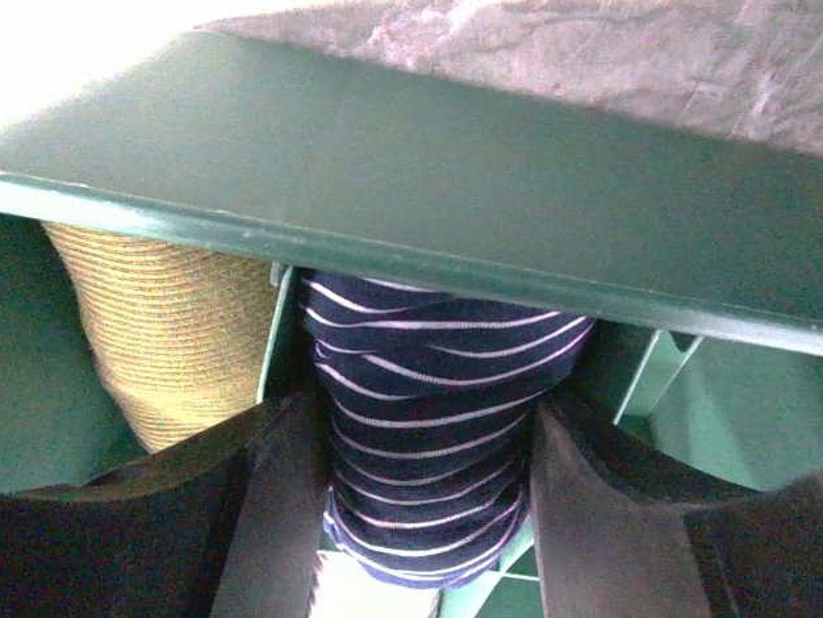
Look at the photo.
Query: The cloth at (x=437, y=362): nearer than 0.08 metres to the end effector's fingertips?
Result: yep
